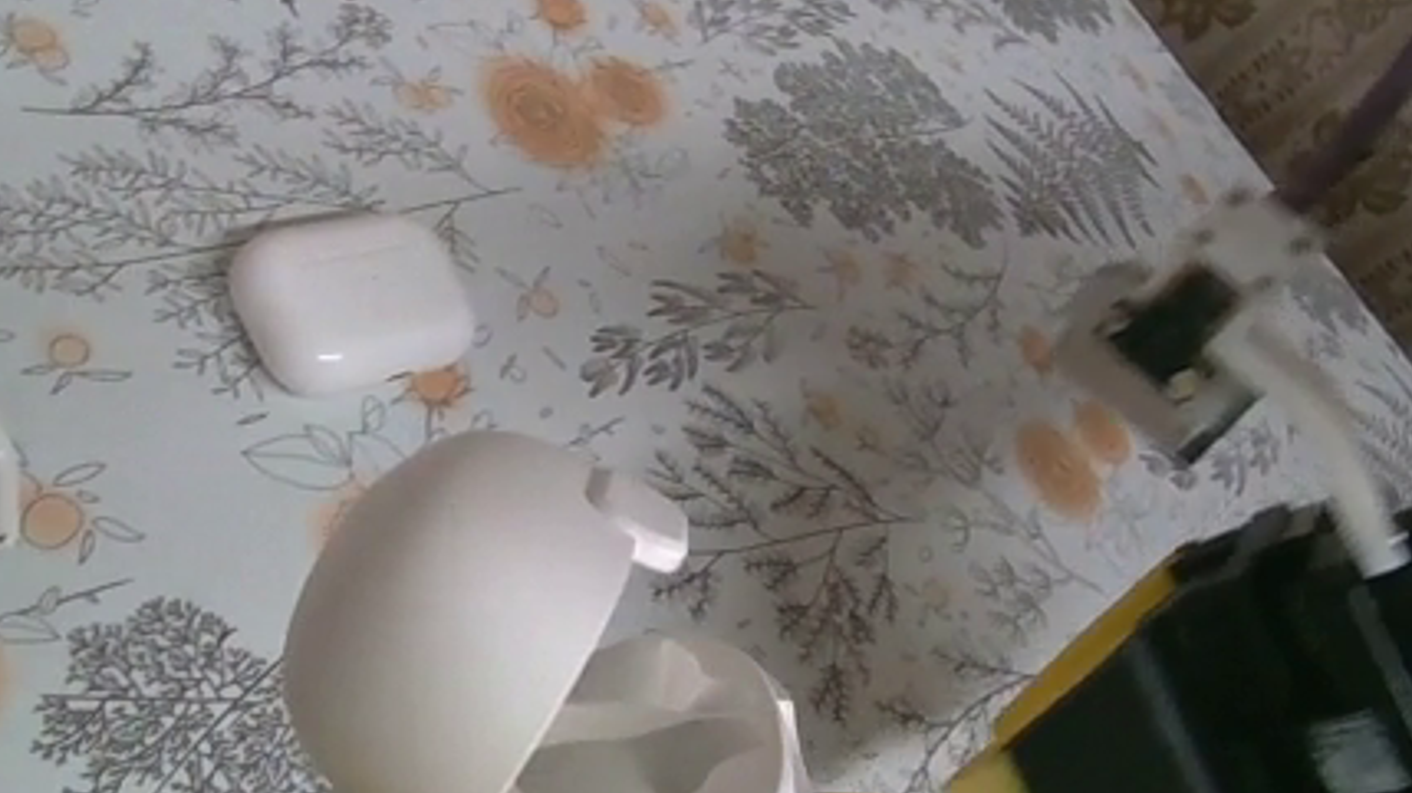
Operator: From end to end, how long is the lid at column 459, row 597 (cm)?
Robot: 2 centimeters
Operator: From where this photo was taken, how far away is the lid at column 459, row 597 (cm)?
Robot: 7 centimeters
Operator: How far into the scene is the white charging case, counting from the camera (cm)?
Robot: 31 centimeters
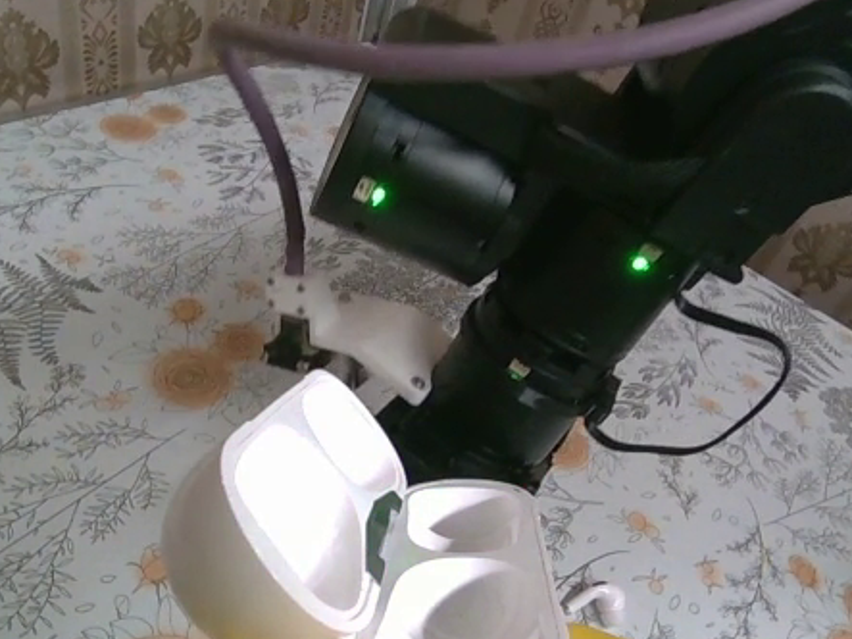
Operator: From where this photo was taken, how far away is the lid (cm)?
Robot: 7 centimeters
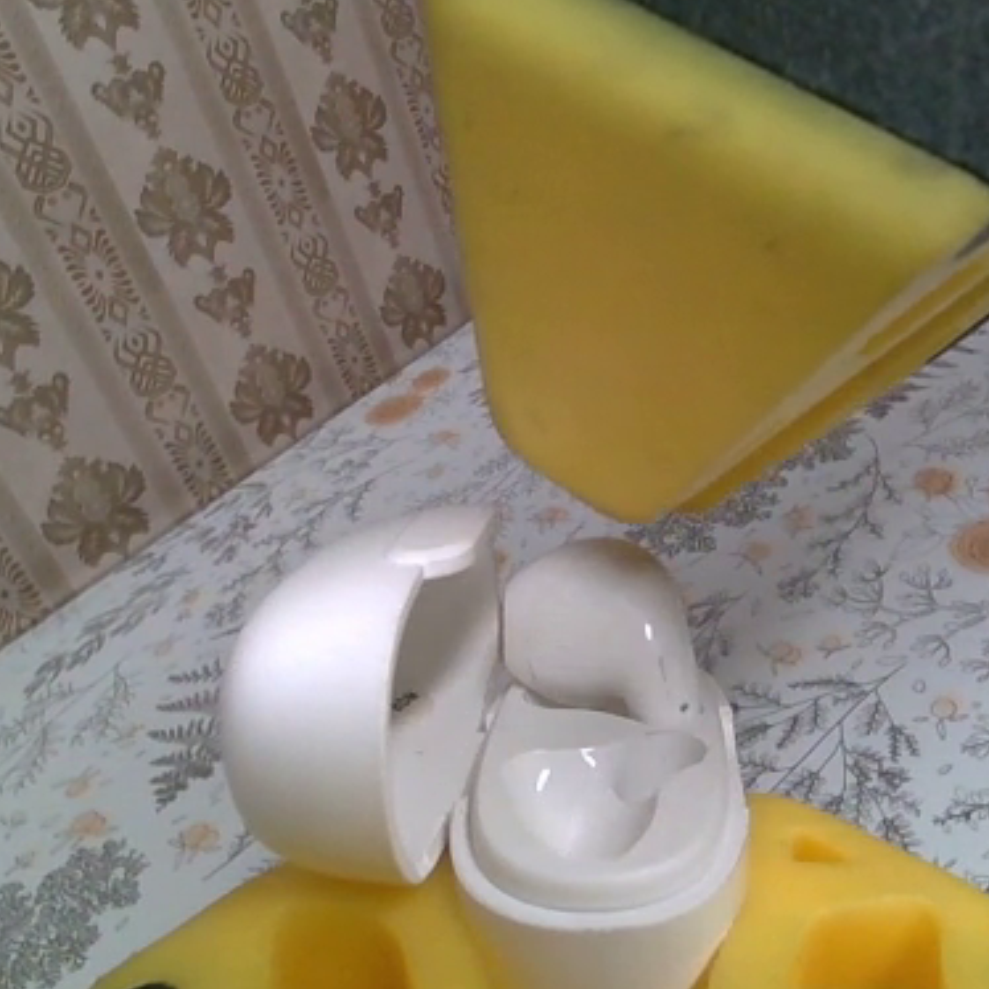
Operator: From where this photo was taken, how far away is the lid (cm)?
Robot: 6 centimeters
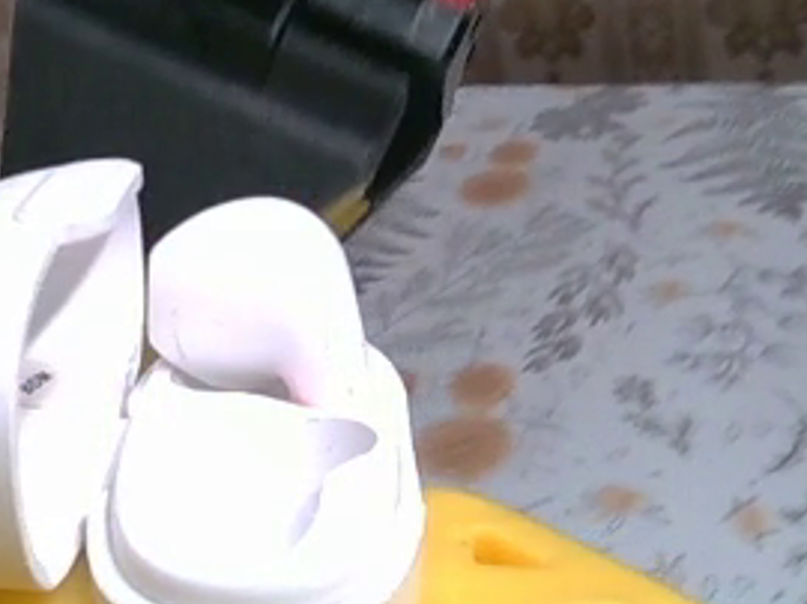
Operator: From where this photo was taken, how far away is the earbud (cm)?
Robot: 8 centimeters
